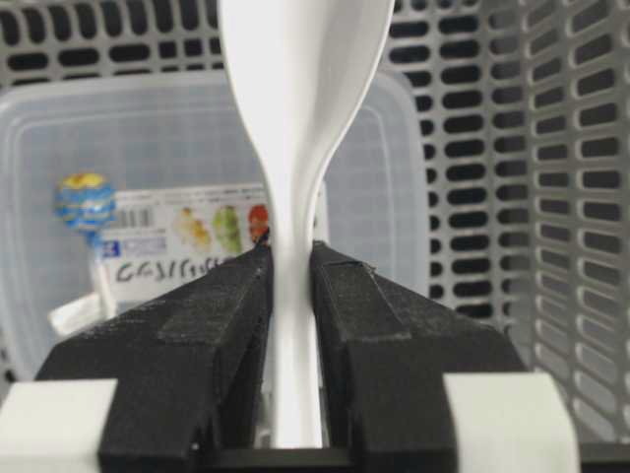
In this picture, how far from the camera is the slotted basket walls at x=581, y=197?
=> 0.313 m
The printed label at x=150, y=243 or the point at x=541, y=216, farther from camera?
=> the point at x=541, y=216
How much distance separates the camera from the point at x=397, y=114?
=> 0.298 m
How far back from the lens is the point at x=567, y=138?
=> 0.318 m
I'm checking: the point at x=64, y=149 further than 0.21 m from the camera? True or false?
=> true
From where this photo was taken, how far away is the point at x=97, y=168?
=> 0.294 m
